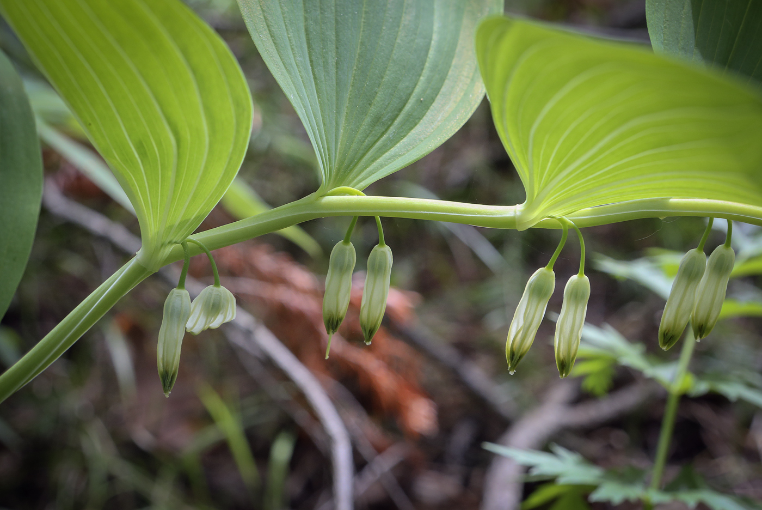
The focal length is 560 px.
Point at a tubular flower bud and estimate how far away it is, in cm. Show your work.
Location: (172, 337)
Endpoints: (164, 394), (179, 289)
Span in pixels = √((179 − 164)² + (394 − 289)²) = 106 px
Physical span ≈ 1.9 cm
Depth = focal length × physical span / span in pixels = 560 × 1.9 / 106 = 10.0 cm
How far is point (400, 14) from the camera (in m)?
0.10
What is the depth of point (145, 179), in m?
0.09
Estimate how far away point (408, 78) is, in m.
0.10
